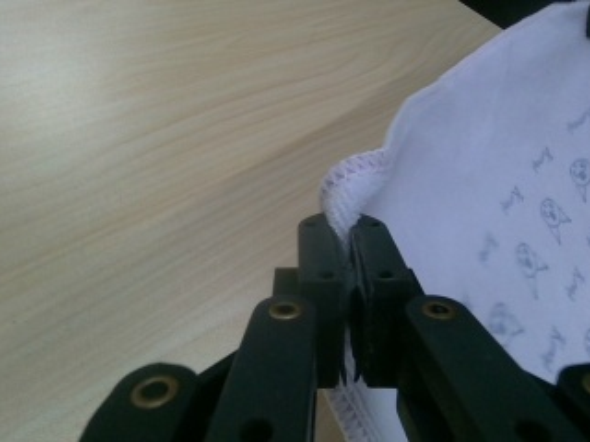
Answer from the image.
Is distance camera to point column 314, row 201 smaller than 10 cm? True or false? false
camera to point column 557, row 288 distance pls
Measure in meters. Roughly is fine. Somewhere near 0.21 m.
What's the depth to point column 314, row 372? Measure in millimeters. Estimated at 60 mm.
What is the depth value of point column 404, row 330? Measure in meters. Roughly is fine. Its depth is about 0.07 m.
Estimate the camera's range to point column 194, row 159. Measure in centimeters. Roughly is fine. Roughly 22 cm.
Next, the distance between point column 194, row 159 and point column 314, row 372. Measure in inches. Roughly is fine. About 7 in, straight-line.
